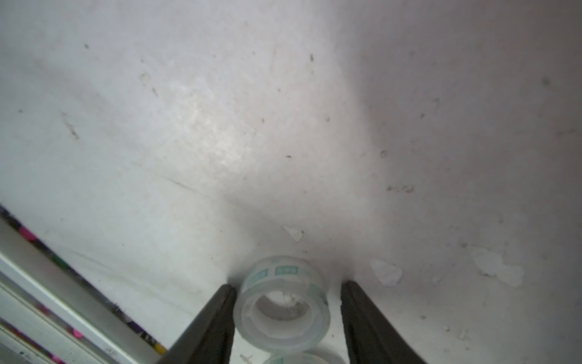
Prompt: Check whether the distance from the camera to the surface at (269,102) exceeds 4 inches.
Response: No.

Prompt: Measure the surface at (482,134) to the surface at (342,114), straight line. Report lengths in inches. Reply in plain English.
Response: The direct distance between the surface at (482,134) and the surface at (342,114) works out to 1.9 inches.

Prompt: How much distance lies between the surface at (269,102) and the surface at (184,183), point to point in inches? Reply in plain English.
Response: The segment joining the surface at (269,102) and the surface at (184,183) has a length of 1.7 inches.

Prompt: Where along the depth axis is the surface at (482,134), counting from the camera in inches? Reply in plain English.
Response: The surface at (482,134) lies at roughly 2.8 inches from the camera.

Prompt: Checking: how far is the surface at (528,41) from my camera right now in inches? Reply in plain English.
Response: From where the picture was taken, the surface at (528,41) is about 2.4 inches away.

